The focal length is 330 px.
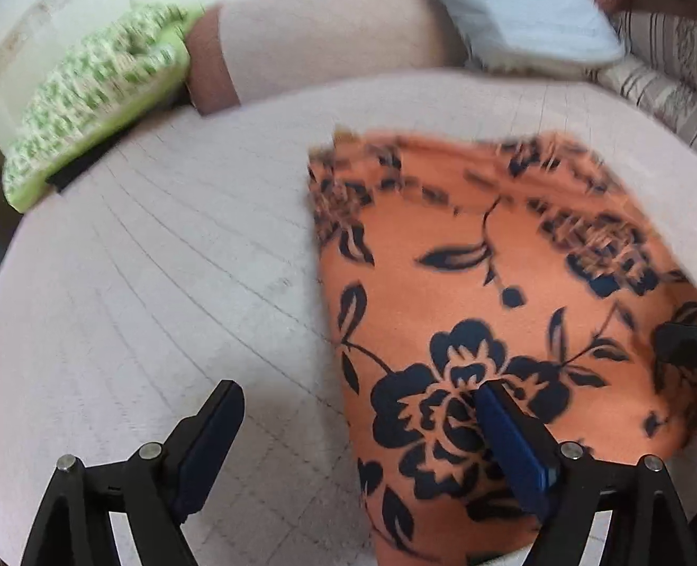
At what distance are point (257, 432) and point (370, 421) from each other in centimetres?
8.5

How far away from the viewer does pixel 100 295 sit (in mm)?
260

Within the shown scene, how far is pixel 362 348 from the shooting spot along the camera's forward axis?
132 mm

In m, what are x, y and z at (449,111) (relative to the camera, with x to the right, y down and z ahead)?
(0.124, -0.217, 0.356)

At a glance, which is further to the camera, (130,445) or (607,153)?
(607,153)

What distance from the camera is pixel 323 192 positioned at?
0.740ft

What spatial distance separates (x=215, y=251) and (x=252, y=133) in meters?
0.221

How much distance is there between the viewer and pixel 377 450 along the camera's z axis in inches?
4.25

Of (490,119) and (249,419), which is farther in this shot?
(490,119)

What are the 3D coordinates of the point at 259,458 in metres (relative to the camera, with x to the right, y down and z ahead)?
(-0.050, 0.097, 0.157)

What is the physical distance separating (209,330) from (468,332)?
0.173 m

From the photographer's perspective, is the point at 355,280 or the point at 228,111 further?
the point at 228,111

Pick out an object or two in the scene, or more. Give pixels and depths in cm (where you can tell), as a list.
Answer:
- quilted cream cushion [173, 276]: 25.4 cm
- green patterned cloth [93, 91]
- pale blue pillow [506, 1]
- striped cushion [696, 82]

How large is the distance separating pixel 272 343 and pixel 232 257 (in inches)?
3.65

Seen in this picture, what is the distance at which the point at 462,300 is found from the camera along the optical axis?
0.136 metres

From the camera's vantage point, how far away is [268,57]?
0.457 metres

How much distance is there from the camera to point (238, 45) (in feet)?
1.435

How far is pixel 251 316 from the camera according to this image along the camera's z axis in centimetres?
21.7
